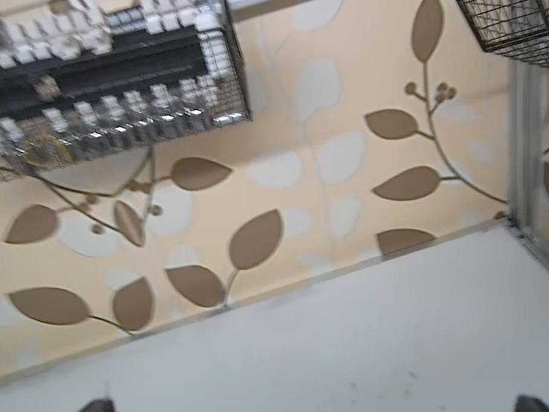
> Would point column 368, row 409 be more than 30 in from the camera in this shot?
Nope
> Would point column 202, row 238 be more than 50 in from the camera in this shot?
Nope
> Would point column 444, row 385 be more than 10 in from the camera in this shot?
Yep
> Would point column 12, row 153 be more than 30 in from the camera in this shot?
Nope
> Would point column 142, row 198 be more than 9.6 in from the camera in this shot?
Yep
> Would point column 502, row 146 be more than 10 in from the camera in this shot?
Yep
